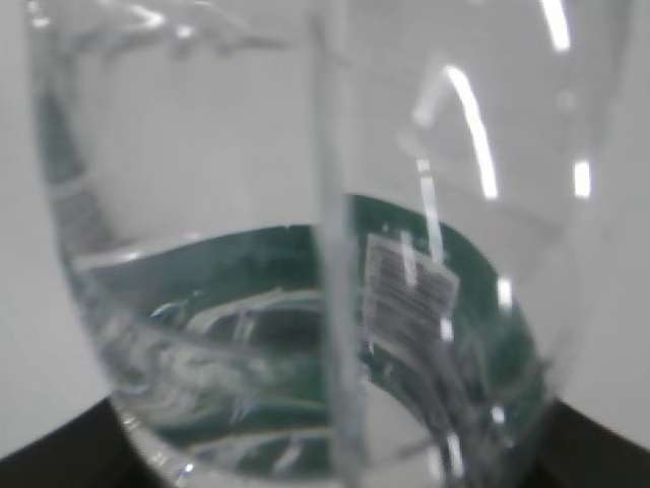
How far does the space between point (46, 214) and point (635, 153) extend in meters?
0.390

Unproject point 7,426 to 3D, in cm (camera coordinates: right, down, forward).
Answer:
(-18.0, 11.2, 28.1)

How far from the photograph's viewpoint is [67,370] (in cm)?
34.0

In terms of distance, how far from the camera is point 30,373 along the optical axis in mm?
303

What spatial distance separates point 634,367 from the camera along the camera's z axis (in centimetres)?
34.2

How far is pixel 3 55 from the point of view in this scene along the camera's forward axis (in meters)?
0.291

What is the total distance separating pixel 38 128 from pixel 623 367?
1.357 ft

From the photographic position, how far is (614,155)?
0.344 m

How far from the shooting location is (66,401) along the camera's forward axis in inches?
13.25

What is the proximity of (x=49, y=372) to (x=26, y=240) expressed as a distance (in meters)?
0.086

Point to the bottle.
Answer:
(305, 254)

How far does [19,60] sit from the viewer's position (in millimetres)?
304

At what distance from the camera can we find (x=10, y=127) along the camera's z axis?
0.294 metres

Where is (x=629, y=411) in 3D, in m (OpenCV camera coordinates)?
(0.204, 0.125, 0.339)

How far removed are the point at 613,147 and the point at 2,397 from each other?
41.1cm
